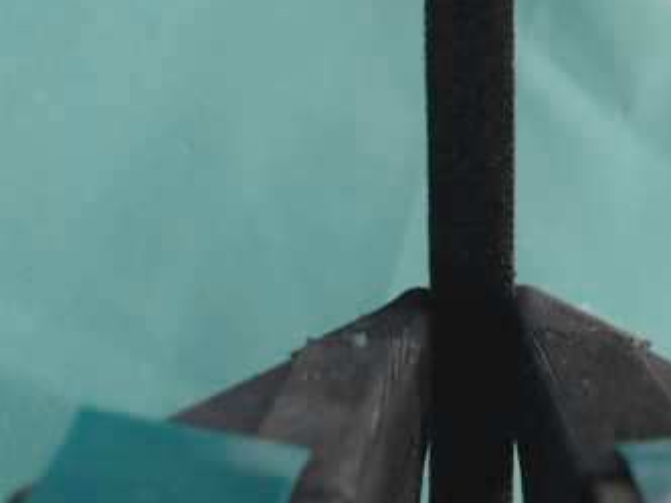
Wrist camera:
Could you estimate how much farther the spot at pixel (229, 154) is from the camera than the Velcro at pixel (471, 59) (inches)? Approx. 11.0 in.
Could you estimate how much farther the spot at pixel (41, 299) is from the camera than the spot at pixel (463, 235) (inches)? Approx. 8.2 in.
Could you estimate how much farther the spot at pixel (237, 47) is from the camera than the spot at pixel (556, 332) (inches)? Approx. 12.9 in.
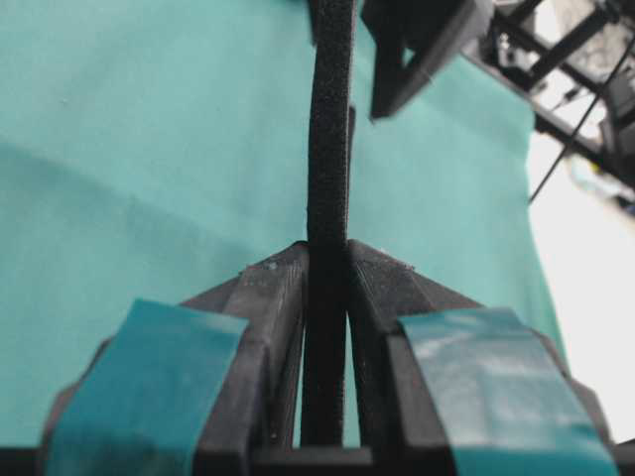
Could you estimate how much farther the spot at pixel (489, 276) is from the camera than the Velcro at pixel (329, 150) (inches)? Approx. 14.0 in.
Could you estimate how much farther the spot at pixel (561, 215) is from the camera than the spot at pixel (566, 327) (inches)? Approx. 4.2 in.
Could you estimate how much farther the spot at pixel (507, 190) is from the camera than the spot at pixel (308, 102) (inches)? Approx. 3.6 in.
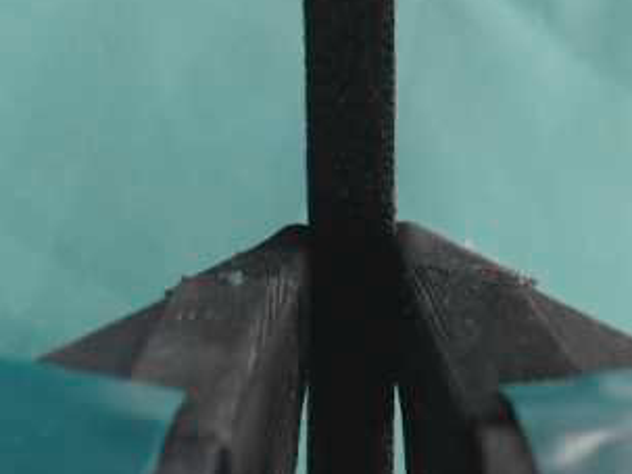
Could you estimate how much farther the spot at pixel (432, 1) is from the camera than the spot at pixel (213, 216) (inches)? Approx. 5.0 in.
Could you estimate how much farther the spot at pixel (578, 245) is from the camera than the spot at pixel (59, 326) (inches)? Approx. 6.4 in.
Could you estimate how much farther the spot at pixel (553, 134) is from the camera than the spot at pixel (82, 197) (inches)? Approx. 6.4 in.
